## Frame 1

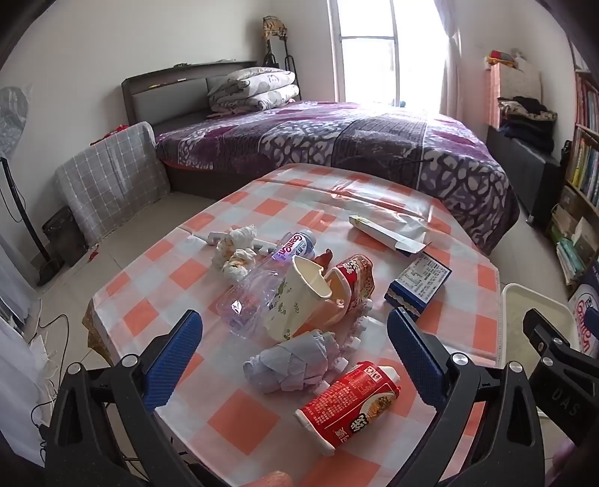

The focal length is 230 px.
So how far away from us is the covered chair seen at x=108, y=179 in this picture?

about 0.937m

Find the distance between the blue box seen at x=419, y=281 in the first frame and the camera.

about 0.275m

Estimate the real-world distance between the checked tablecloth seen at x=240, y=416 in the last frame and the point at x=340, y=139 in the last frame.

about 0.698m

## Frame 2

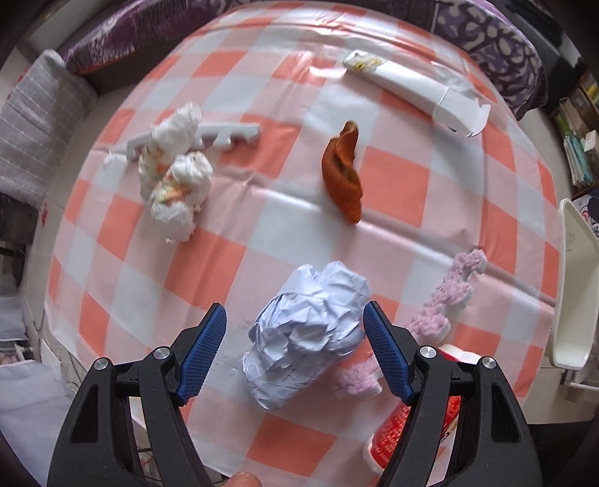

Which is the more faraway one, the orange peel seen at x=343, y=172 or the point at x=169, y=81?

the point at x=169, y=81

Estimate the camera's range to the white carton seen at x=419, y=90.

about 0.155m

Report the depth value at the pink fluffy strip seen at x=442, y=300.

about 0.130m

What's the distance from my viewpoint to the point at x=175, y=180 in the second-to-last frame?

about 1.267m

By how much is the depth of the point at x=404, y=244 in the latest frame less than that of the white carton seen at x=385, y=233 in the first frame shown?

0.203m

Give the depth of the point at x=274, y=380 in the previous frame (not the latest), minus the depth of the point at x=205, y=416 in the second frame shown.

0.047m

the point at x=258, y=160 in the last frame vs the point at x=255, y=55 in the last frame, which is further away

the point at x=255, y=55 in the last frame

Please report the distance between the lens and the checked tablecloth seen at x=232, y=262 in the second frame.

about 0.161m

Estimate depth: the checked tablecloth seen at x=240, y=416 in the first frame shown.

about 0.184m

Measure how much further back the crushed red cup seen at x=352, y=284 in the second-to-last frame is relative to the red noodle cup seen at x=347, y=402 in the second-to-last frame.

about 0.080m

